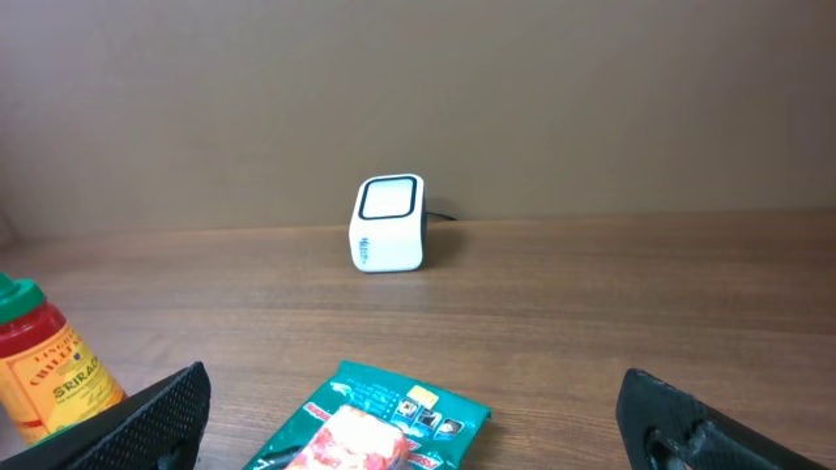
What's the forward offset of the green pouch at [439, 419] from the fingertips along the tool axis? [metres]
0.141 m.
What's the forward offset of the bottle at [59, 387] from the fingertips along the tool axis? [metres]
0.131 m.
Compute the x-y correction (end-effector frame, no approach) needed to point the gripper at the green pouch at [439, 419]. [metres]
Right 0.017 m, then down 0.168 m.
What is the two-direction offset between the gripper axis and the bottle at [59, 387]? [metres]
Left 0.229 m, then down 0.131 m.
